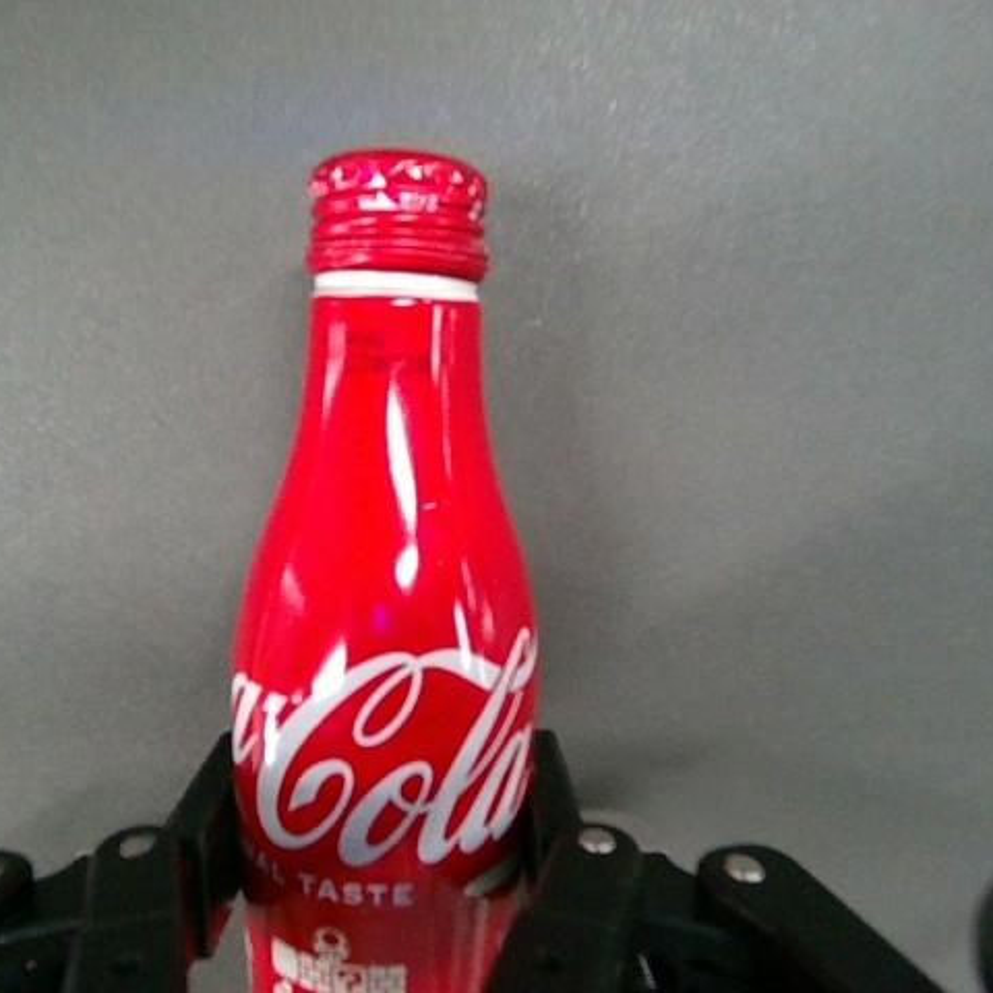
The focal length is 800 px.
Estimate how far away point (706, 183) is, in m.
0.152
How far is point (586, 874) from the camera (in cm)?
9.9
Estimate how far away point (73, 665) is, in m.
0.166
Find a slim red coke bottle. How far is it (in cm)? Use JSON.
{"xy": [387, 636], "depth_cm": 10.6}
